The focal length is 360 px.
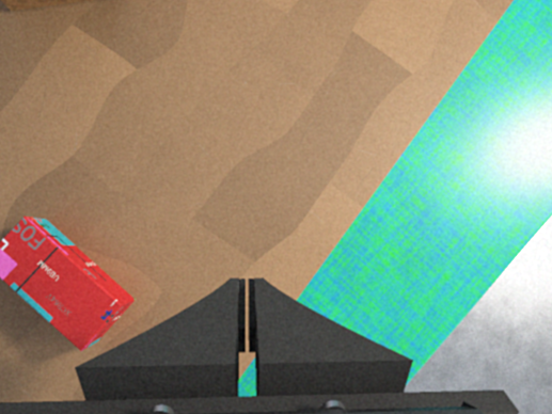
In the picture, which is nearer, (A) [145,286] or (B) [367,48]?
(A) [145,286]

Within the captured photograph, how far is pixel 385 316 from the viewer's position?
196 mm

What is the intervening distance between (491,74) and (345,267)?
14.1 centimetres

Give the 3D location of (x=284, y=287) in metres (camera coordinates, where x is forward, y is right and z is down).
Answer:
(0.193, 0.005, 0.044)

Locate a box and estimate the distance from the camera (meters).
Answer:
(59, 281), 0.165 meters

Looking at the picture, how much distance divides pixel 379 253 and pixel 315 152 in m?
0.067

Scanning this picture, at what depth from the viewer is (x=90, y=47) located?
0.201 metres

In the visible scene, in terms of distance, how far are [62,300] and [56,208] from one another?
5.3 cm

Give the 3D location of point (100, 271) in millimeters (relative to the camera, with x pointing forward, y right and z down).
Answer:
(182, -92, 34)

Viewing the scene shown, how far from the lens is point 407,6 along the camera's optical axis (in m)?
0.217

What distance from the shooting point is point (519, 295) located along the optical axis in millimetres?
1026

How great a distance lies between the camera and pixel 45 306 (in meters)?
0.163

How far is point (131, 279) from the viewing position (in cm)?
18.7

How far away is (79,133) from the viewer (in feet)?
0.638

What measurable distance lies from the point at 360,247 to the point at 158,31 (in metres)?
0.166

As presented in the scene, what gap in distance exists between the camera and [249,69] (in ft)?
0.674
